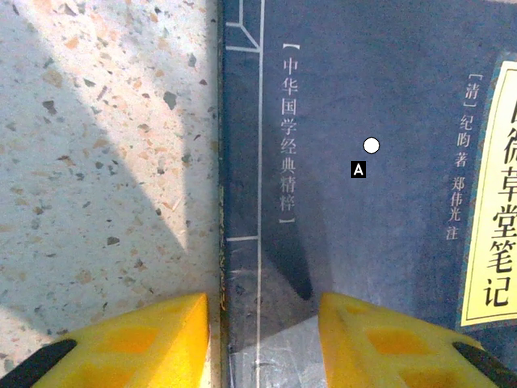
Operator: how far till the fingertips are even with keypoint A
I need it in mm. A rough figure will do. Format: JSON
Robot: {"value_mm": 21}
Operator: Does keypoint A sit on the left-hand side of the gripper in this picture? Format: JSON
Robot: {"value": false}
